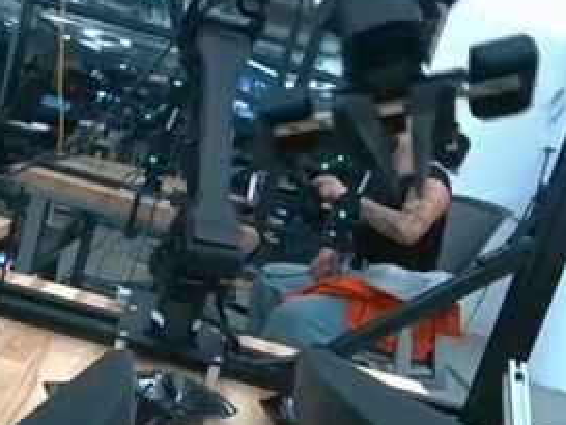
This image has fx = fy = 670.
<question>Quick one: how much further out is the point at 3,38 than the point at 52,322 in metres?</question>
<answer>Taking the point at 52,322 as the reference, the point at 3,38 is farther away by 3.29 m.</answer>
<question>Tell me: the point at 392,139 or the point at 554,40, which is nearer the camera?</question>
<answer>Between the point at 392,139 and the point at 554,40, the one more in the foreground is the point at 392,139.</answer>
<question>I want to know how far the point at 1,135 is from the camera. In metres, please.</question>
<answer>Judging by eye, the point at 1,135 is 4.07 m from the camera.</answer>
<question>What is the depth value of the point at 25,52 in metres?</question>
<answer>The depth of the point at 25,52 is 4.05 m.</answer>
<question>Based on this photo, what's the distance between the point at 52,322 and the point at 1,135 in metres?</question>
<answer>Taking depth into account, the point at 52,322 and the point at 1,135 are 3.71 m apart.</answer>
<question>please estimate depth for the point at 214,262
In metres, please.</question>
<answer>Judging by eye, the point at 214,262 is 0.73 m from the camera.</answer>
